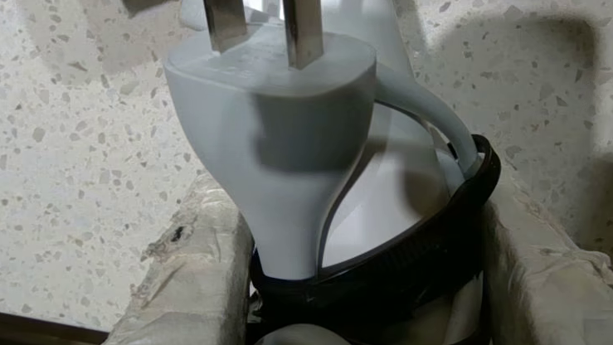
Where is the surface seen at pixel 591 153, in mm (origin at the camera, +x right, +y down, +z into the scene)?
(94, -6, 175)

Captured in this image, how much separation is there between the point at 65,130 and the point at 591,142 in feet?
0.610

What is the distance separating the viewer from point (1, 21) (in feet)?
0.666

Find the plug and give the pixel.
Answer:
[272, 115]

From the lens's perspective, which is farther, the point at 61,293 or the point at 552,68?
the point at 61,293

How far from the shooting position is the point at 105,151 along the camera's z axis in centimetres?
20.1

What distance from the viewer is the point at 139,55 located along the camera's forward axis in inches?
7.69

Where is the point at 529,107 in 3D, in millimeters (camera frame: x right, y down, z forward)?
(74, -21, 176)

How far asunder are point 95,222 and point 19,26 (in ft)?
0.255

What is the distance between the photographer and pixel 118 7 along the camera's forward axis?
19.6cm

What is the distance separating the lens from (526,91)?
0.176 metres

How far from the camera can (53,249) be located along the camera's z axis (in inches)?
8.14

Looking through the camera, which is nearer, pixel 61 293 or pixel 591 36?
pixel 591 36

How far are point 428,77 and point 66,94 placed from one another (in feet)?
0.431

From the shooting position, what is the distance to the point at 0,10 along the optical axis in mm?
203

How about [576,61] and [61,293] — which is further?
[61,293]

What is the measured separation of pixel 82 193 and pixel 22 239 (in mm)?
32

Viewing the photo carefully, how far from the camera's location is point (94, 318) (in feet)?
0.677
